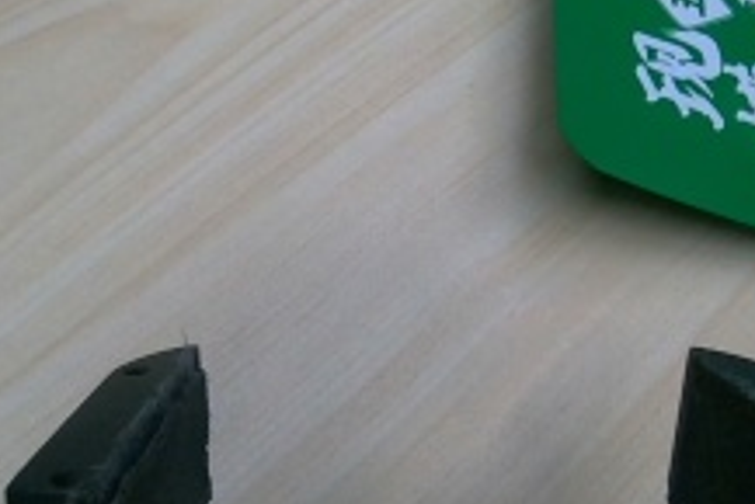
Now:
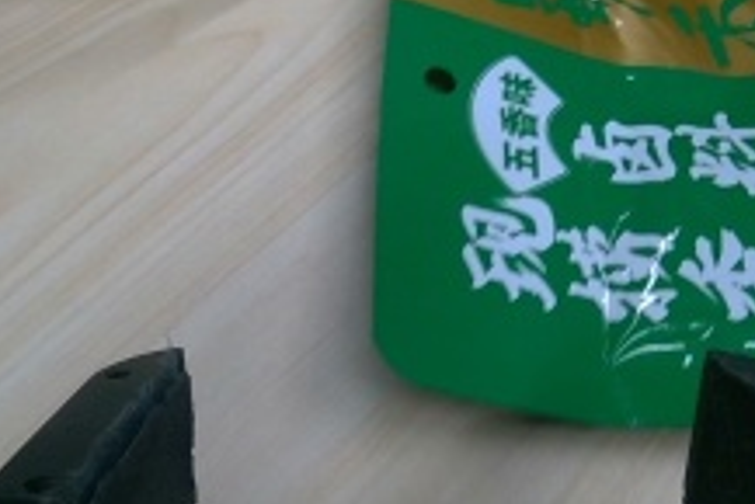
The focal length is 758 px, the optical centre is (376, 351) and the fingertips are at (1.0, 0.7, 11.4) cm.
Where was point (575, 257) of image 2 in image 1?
[742, 88]
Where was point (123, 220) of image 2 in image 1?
[301, 44]
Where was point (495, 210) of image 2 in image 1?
[665, 39]
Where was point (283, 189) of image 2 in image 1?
[451, 26]
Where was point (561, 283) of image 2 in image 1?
[729, 109]
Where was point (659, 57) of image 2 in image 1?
out of view
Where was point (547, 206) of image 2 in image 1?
[714, 42]
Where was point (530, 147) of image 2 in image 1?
out of view
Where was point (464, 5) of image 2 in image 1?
out of view
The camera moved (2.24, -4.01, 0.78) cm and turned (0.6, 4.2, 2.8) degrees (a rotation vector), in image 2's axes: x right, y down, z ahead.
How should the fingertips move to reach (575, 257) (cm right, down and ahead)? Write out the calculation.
In image 1: (742, 88)
Lens distortion: small
Without the rotation = (742, 88) rotated by (-0.6, -4.2, -2.8) degrees = (662, 89)
Parallax in y = 89 - 257 = -168 px
Pixels from centre = 89 - 351 = -262 px
Depth = (focal length * move down - pixels from centre * move ahead) / parallax = (758 * (-4.01) - (-262) * 0.78) / (-168) = (-3039.58 - (-204.36)) / (-168) = -2835.22 / (-168) = 16.9 cm
Right of the camera = (x - centre x) * depth / focal length = (575 - 376) * 16.9 / 758 = 4.4 cm
Down from the camera = (y - centre y) * depth / focal length = (257 - 351) * 16.9 / 758 = -2.1 cm
Offset = (right, down, depth) - fingertips = (4.4, -2.1, 16.9) - (1.0, 0.7, 11.4) = (3.4, -2.8, 5.5) cm
Would closing now pinch that exact spot? no
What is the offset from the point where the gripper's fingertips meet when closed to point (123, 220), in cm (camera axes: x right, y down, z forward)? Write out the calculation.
In image 1: (301, 44)
Lens distortion: small
Without the rotation = (301, 44) rotated by (-0.6, -4.2, -2.8) degrees = (230, 55)
Parallax in y = 55 - 220 = -165 px
Pixels from centre = 55 - 351 = -296 px
Depth = (focal length * move down - pixels from centre * move ahead) / parallax = (758 * (-4.01) - (-296) * 0.78) / (-165) = (-3039.58 - (-230.88)) / (-165) = -2808.7 / (-165) = 17.0 cm
Right of the camera = (x - centre x) * depth / focal length = (123 - 376) * 17.0 / 758 = -5.7 cm
Down from the camera = (y - centre y) * depth / focal length = (220 - 351) * 17.0 / 758 = -2.9 cm
Offset = (right, down, depth) - fingertips = (-5.7, -2.9, 17.0) - (1.0, 0.7, 11.4) = (-6.7, -3.6, 5.6) cm
Would closing now pinch that exact spot? no
